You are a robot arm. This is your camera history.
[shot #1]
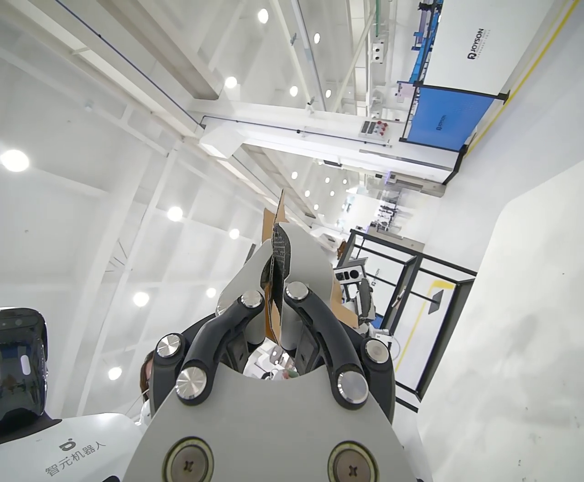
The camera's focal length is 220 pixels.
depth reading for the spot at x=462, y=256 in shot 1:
2.3 meters.
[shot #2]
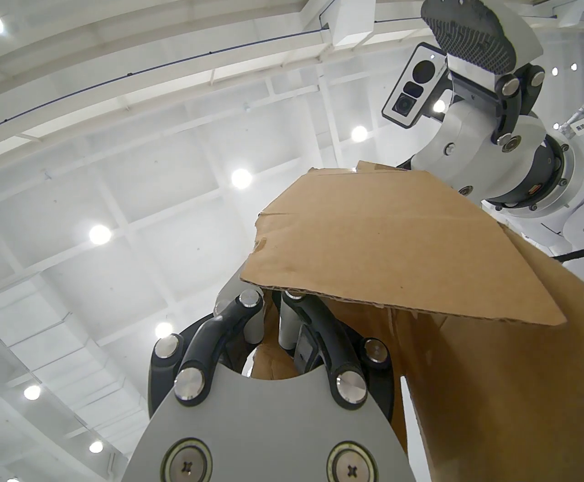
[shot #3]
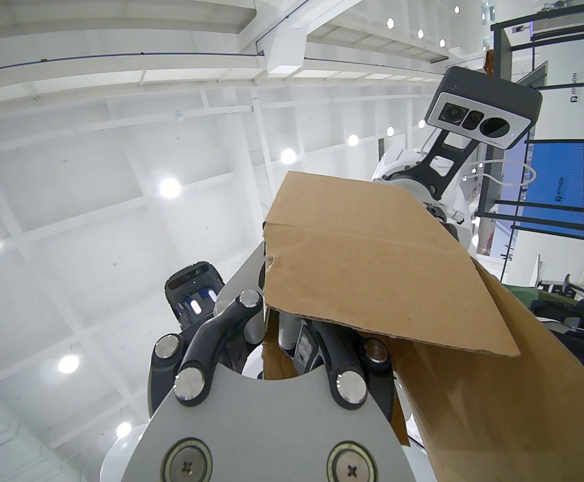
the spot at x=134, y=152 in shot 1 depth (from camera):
2.8 meters.
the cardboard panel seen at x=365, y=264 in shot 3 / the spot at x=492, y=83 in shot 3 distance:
0.2 meters.
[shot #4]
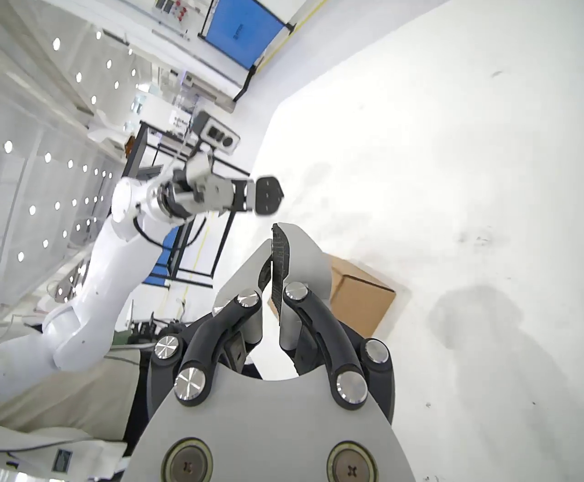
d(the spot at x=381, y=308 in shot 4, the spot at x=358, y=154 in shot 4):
0.2 meters.
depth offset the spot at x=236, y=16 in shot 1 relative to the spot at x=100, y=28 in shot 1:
1.0 meters.
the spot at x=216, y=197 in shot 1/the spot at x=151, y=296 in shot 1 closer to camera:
The spot at x=151, y=296 in shot 1.
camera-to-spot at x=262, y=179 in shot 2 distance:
3.2 meters.
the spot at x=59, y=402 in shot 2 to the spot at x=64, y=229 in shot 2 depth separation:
0.8 meters.
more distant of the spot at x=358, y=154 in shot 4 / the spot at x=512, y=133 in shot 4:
The spot at x=358, y=154 in shot 4.
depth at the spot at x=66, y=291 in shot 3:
2.7 meters.
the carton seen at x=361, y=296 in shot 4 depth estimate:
0.2 meters.
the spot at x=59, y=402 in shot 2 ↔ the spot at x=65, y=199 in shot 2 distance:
4.1 meters.
